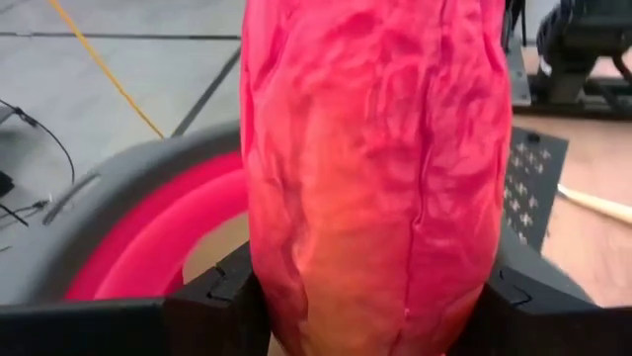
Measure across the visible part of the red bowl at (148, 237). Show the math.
True size ≈ 3.8 cm
Opposite edges: (133, 209), (187, 256)
Apparent size = sqrt((187 - 133)^2 + (256 - 209)^2) = 72 px
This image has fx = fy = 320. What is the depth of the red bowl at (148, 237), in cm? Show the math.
Depth = focal length * true size / apparent size = 320 * 3.8 / 72 = 16.9 cm
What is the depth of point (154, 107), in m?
2.111
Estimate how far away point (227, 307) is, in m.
0.057
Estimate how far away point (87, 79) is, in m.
2.463
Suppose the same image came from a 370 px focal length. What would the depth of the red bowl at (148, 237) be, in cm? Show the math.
Depth = focal length * true size / apparent size = 370 * 3.8 / 72 = 19.5 cm
